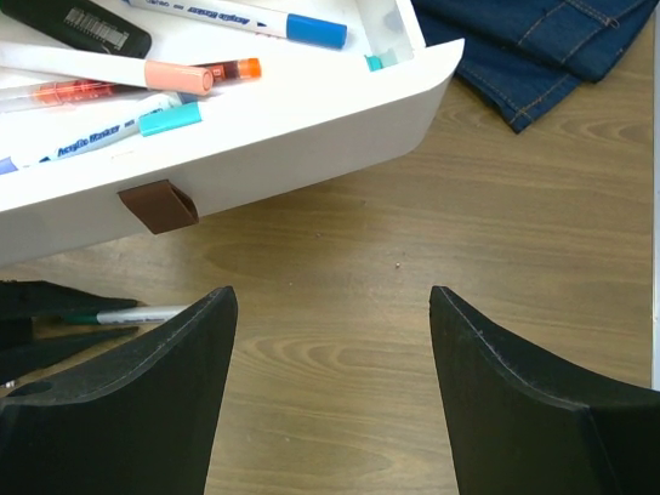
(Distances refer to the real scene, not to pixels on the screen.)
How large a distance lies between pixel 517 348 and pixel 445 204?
0.314 meters

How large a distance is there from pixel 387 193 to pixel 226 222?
0.137 m

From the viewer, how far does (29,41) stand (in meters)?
0.252

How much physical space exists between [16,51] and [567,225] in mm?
394

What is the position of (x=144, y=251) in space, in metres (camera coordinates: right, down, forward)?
(-0.153, 0.003, 0.402)

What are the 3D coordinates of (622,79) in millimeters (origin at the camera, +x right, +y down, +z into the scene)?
(262, -150, 407)

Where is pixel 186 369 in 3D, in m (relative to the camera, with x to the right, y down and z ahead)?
(-0.032, 0.027, 0.107)

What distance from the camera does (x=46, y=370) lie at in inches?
14.84

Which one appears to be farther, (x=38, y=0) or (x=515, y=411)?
(x=38, y=0)

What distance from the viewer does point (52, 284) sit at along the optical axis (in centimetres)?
35.7

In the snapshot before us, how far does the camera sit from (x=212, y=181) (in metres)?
0.202

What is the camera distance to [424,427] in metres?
0.367

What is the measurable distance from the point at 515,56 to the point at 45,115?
35.9 centimetres

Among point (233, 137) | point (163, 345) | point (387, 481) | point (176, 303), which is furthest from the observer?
point (176, 303)

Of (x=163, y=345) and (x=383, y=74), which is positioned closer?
(x=163, y=345)

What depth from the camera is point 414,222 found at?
39.4 cm

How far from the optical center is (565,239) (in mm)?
386

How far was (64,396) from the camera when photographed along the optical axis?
72 mm

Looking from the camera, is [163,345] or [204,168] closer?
[163,345]

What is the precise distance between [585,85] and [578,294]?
18.6 centimetres

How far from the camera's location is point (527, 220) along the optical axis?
0.390m

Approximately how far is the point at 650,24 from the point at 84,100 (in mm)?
475

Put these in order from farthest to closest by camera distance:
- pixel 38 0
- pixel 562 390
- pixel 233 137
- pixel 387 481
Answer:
pixel 387 481
pixel 38 0
pixel 233 137
pixel 562 390
